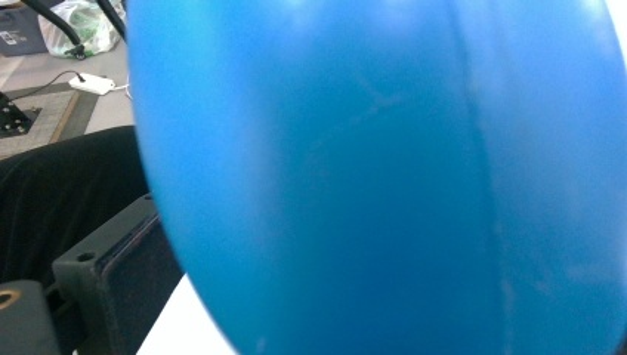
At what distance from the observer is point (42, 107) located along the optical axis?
1.44 m

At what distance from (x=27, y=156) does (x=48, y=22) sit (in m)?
1.87

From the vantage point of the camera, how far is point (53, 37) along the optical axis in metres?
1.69

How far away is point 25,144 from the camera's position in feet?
4.19

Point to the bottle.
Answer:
[370,148]

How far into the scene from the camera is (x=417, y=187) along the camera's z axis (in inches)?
1.65

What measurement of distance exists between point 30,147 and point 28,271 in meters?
1.26

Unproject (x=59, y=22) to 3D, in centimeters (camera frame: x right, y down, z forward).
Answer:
(-124.7, -75.9, 157.3)

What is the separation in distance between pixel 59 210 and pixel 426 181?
0.43 meters

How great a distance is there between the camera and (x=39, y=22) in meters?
1.69

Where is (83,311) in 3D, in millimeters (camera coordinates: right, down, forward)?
(-51, 30, 71)

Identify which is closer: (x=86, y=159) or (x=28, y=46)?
(x=86, y=159)

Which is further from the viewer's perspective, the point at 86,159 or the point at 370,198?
the point at 86,159

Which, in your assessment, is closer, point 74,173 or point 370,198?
point 370,198

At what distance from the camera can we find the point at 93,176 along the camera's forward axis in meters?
0.38

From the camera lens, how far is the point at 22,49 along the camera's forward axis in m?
1.79

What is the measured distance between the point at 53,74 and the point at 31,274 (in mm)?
1768

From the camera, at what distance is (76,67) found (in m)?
1.67
